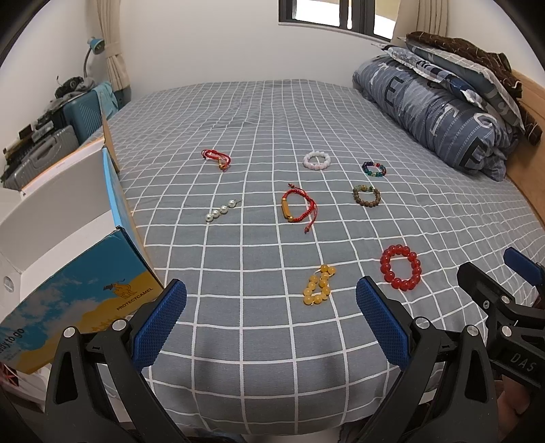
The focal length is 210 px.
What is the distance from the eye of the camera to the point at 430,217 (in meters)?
0.318

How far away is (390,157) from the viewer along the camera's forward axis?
1.596 feet

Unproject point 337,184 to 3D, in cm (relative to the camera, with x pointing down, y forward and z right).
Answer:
(-7.5, 37.5, 12.3)

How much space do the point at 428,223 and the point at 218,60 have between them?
1249 mm

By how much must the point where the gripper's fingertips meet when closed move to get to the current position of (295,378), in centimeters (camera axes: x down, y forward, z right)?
(10.7, 2.4, 2.2)

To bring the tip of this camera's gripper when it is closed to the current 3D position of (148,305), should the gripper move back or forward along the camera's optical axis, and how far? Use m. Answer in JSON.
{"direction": "back", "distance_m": 0.052}

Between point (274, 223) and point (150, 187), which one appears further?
point (150, 187)

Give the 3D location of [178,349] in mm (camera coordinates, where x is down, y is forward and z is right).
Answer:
(126, 169, -94)

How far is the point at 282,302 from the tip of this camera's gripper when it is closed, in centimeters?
9.7

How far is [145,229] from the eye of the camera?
284 mm

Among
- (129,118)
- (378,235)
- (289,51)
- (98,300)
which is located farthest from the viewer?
(289,51)

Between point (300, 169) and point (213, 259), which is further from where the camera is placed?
point (300, 169)

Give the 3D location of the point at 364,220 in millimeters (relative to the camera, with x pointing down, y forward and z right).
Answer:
(-6, 306, 146)

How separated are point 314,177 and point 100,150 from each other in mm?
393

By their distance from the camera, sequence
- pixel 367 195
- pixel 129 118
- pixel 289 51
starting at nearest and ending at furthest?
1. pixel 367 195
2. pixel 129 118
3. pixel 289 51

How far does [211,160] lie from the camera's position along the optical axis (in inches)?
17.22

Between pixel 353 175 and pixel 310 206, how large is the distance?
159mm

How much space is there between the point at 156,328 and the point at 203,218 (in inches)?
9.48

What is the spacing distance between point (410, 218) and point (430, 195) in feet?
0.419

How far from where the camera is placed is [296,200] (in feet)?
1.098

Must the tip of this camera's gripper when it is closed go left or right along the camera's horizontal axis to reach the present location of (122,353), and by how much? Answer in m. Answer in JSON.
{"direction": "left", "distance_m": 0.051}

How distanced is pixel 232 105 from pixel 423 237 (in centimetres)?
86.2

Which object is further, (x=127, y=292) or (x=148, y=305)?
(x=127, y=292)

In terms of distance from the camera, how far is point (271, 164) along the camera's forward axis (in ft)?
1.388

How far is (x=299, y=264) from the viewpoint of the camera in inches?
9.86

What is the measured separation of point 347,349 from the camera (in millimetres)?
172

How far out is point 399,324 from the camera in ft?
0.218
